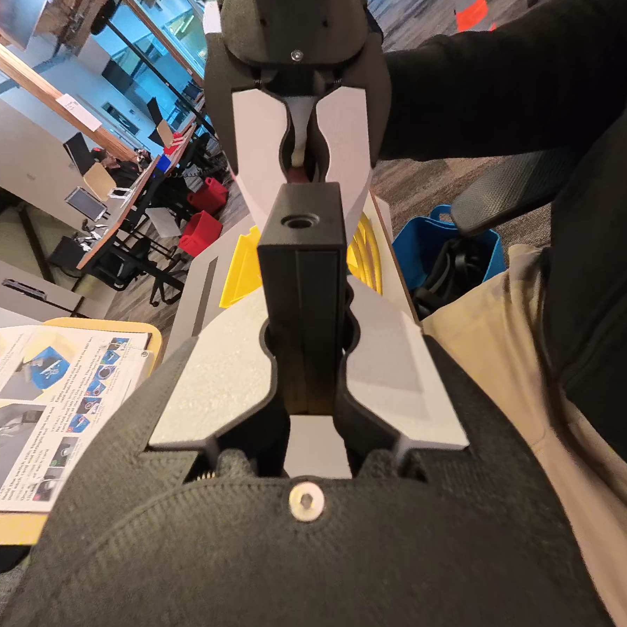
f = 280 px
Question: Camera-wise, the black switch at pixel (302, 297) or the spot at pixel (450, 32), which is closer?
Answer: Going with the black switch at pixel (302, 297).

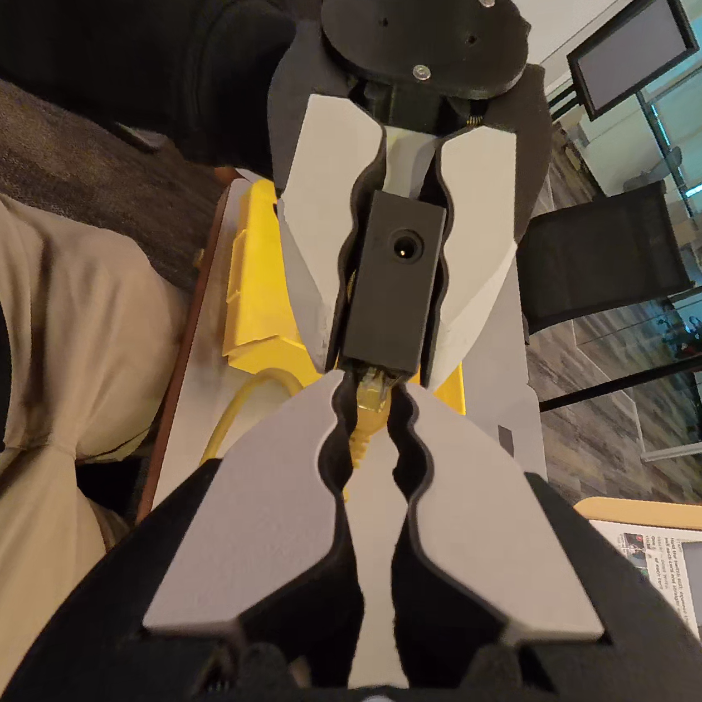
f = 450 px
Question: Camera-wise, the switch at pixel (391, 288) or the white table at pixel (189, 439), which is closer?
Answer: Going with the switch.

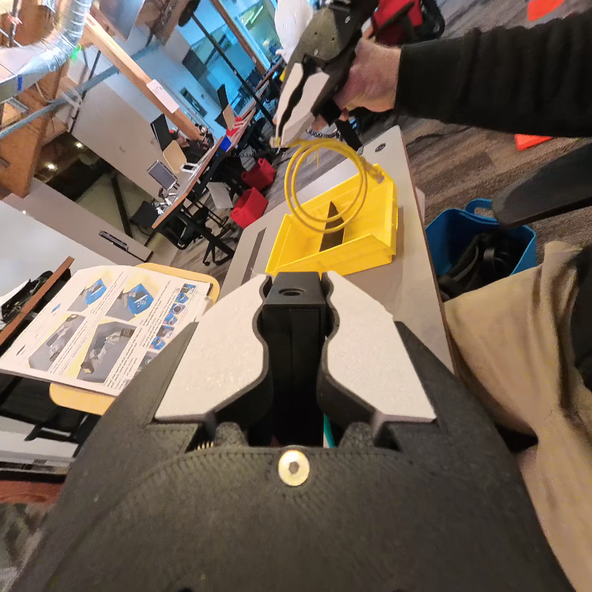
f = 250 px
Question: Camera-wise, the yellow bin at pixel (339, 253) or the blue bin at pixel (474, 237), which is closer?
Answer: Going with the yellow bin.

